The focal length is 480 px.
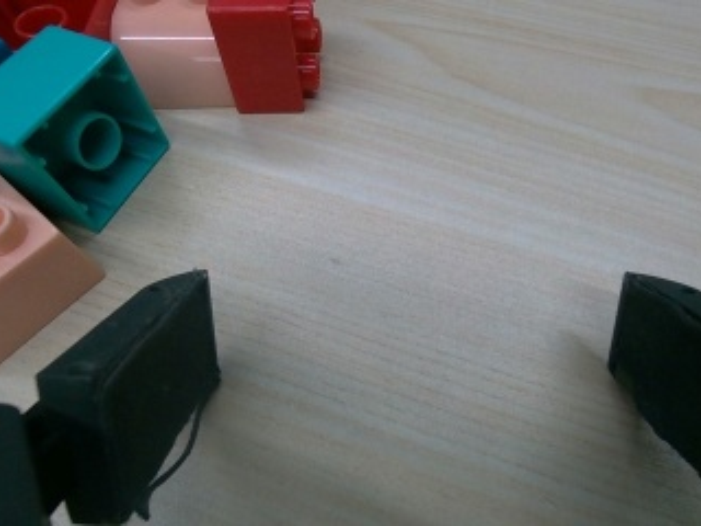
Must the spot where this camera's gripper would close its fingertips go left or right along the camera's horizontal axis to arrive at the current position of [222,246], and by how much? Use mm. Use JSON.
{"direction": "left", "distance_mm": 45}

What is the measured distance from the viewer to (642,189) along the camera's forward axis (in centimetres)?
12.0

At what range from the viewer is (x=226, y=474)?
93mm

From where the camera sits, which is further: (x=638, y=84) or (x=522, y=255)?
(x=638, y=84)

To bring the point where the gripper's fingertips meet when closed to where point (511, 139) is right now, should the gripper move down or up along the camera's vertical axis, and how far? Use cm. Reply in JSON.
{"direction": "up", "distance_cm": 4.1}

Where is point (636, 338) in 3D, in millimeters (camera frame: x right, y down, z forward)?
(49, 13, 79)

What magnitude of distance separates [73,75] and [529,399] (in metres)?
0.116

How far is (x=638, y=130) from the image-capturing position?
13.0 centimetres

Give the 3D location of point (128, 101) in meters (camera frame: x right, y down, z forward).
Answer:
(-0.054, -0.039, 0.117)

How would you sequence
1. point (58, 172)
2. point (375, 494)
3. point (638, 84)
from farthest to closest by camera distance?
point (638, 84) → point (58, 172) → point (375, 494)

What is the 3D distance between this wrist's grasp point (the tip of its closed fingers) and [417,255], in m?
0.009

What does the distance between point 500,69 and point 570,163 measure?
40 millimetres

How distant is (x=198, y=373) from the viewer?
8.1cm

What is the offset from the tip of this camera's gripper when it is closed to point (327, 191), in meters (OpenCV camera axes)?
(-0.020, -0.025, 0.013)

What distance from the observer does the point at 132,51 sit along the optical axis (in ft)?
0.422

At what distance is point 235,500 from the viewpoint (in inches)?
3.58

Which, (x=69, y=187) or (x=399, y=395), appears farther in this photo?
(x=69, y=187)

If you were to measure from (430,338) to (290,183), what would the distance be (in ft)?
0.180

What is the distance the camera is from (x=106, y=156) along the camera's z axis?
0.116 m

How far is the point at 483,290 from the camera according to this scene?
0.358ft

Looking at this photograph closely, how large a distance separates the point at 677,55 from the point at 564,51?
0.036 metres

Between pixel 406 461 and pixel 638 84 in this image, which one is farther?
pixel 638 84

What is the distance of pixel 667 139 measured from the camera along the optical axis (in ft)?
0.421

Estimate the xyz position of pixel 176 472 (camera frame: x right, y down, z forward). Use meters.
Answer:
(-0.034, 0.041, 0.094)

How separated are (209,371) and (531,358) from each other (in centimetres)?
6.6

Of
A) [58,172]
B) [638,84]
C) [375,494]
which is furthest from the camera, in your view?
[638,84]

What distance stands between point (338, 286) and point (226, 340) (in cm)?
2.8
